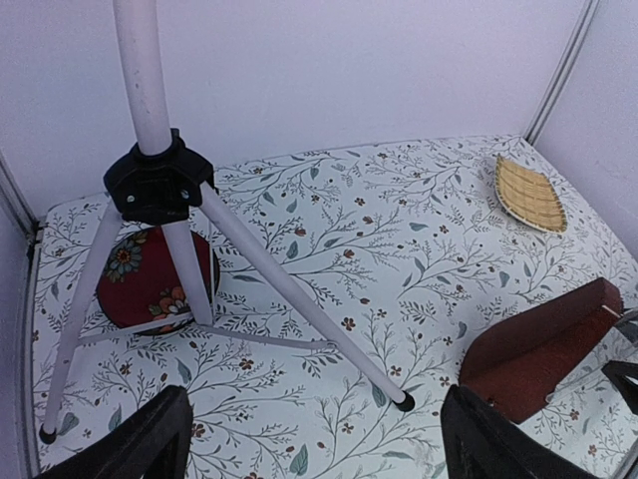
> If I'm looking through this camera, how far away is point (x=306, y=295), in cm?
22.6 centimetres
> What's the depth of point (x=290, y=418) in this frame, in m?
0.312 metres
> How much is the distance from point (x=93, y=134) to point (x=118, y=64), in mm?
113 millimetres
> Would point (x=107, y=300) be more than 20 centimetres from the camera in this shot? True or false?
true
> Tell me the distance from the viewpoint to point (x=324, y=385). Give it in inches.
13.4 inches
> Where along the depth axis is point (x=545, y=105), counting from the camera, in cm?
73.4 centimetres
